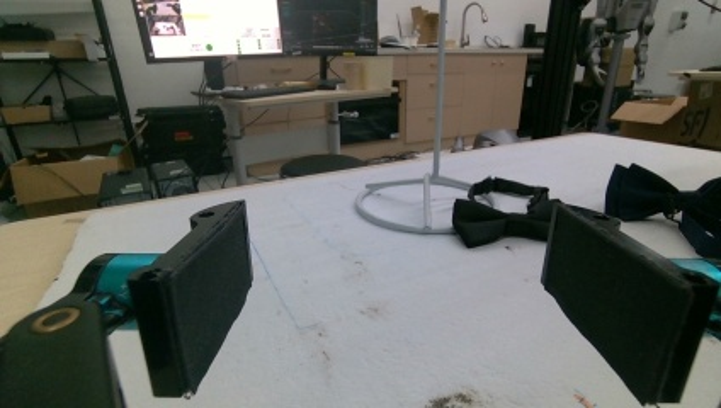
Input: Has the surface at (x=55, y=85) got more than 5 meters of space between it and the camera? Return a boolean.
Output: False
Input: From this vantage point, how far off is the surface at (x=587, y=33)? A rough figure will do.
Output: 3.1 meters
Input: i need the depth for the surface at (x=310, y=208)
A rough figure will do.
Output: 0.4 meters
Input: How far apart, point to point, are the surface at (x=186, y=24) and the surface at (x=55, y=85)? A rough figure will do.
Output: 1.7 meters
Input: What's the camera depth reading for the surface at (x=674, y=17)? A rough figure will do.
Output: 3.4 meters
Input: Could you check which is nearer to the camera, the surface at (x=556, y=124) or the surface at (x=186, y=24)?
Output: The surface at (x=186, y=24)
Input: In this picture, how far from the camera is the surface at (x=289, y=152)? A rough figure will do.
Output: 2.1 meters
